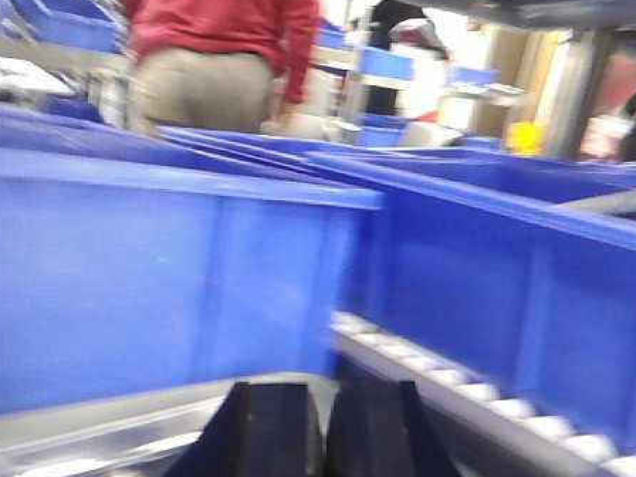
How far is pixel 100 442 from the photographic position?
48.1cm

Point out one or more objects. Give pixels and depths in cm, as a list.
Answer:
- roller track (486, 395): 63.2 cm

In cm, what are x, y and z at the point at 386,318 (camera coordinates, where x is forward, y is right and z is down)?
(75.0, 7.3, 8.6)

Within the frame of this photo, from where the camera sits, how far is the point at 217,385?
579mm

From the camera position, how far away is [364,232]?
2.547 feet

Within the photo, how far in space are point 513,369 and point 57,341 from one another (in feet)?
1.252

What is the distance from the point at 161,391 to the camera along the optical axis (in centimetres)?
54.3

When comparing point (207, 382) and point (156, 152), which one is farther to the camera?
point (156, 152)

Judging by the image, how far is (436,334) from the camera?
0.687 m

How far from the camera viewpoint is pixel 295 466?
0.093 m

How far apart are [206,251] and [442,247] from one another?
0.860 feet

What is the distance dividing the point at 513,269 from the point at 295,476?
0.560 m

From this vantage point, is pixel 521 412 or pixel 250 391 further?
pixel 521 412

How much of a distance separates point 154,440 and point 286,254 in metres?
0.176

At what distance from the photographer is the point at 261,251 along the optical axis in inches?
22.22

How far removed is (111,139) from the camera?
78.1cm

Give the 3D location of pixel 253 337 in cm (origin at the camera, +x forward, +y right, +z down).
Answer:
(58.4, -5.4, 8.2)

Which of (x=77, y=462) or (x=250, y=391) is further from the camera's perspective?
(x=77, y=462)
